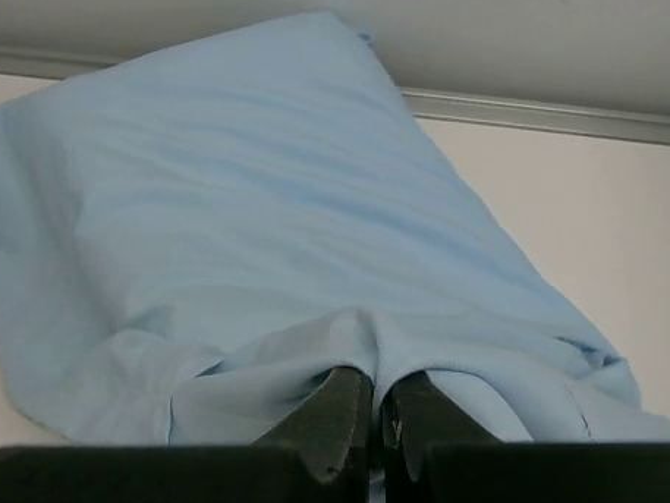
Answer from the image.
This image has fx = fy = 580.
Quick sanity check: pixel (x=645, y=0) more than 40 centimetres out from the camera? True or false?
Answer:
true
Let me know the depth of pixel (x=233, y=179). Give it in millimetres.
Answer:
519 millimetres
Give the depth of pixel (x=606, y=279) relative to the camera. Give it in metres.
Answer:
0.572 metres
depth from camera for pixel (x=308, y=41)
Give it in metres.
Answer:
0.592 metres
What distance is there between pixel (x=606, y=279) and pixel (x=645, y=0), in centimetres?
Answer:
28.5 centimetres
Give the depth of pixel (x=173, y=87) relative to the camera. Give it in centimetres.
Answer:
55.1 centimetres
